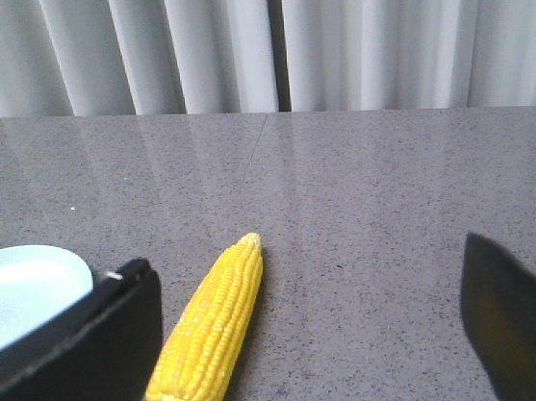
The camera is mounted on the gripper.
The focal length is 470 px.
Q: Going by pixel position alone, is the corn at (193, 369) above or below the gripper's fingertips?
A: Below
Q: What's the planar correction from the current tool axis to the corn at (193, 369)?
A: Left 76 mm, then down 166 mm
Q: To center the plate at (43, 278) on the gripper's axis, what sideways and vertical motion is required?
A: Left 254 mm, then down 195 mm
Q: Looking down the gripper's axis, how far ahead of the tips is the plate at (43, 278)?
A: 286 mm
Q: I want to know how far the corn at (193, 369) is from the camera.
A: 310 mm
